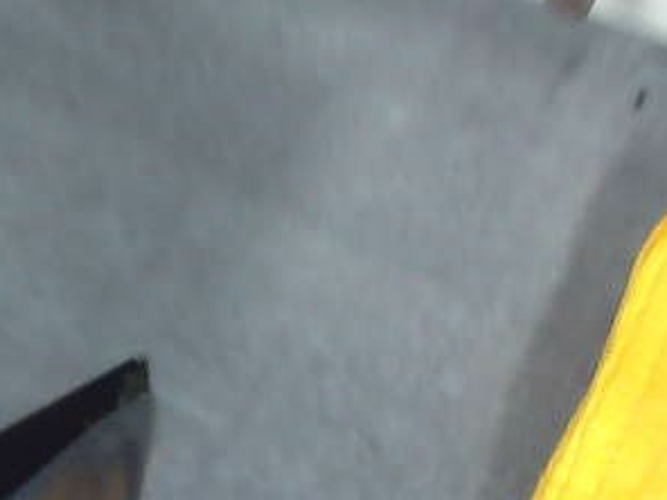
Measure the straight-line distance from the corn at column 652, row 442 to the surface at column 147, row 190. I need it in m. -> roughly 0.180 metres
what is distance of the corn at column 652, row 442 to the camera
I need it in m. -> roughly 0.239 metres
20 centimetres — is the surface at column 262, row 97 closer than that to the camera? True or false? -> false
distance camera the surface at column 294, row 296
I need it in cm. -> roughly 31.4 centimetres
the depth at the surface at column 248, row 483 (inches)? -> roughly 12.0 inches
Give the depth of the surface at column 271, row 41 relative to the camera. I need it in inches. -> roughly 13.4 inches
